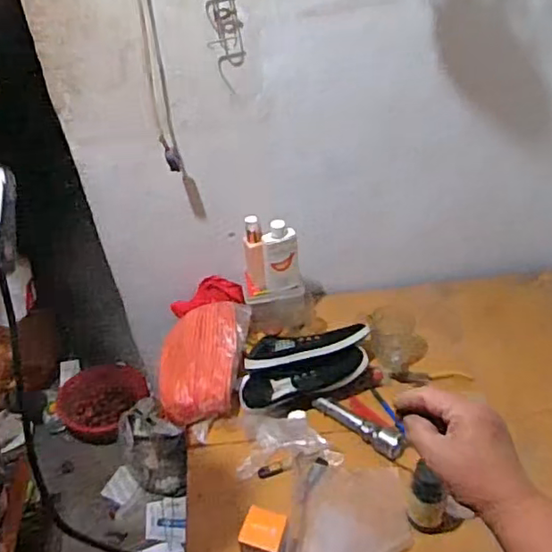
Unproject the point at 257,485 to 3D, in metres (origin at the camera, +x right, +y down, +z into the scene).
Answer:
(-0.032, 0.329, 0.946)

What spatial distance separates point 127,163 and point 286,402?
0.517 metres

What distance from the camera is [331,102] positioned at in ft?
3.325

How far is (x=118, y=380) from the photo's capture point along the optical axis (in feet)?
5.390

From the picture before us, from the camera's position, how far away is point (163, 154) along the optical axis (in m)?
0.990

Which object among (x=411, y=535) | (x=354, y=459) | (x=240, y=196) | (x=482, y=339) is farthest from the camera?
(x=482, y=339)

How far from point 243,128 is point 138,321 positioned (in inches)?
19.23

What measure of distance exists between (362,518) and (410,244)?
0.556m

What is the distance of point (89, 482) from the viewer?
4.776ft

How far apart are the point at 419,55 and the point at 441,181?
264mm

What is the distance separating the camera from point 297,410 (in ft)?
3.431

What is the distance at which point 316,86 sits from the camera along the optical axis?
98.5 centimetres

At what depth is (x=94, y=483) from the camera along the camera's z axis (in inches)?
57.08

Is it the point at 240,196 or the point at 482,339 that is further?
the point at 482,339

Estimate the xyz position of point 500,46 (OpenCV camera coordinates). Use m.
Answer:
(0.389, -0.401, 0.994)

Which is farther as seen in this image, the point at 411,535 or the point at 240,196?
the point at 240,196

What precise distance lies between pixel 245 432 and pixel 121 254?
1.403 ft

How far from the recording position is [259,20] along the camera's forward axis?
2.938 ft

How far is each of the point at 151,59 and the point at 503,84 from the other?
24.45 inches

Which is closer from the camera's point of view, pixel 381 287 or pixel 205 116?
pixel 205 116

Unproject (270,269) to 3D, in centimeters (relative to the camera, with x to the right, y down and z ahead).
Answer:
(-1.4, -1.7, 112.6)

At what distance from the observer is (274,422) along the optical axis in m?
1.034

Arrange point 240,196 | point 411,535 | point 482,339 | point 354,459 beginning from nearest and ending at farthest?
point 411,535, point 354,459, point 240,196, point 482,339
